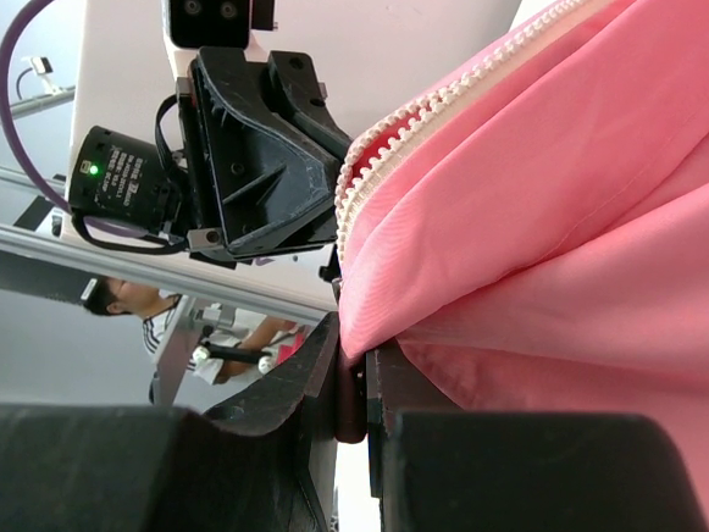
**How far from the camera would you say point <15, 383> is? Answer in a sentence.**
Point <15, 383> appears at a camera distance of 2778 mm.

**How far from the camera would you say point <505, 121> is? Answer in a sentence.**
Point <505, 121> appears at a camera distance of 130 mm.

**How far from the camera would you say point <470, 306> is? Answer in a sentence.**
Point <470, 306> appears at a camera distance of 150 mm.

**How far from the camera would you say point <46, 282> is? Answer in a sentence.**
Point <46, 282> appears at a camera distance of 905 mm.

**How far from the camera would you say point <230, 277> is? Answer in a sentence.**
Point <230, 277> appears at a camera distance of 818 mm.

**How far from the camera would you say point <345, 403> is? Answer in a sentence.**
Point <345, 403> appears at a camera distance of 112 mm.

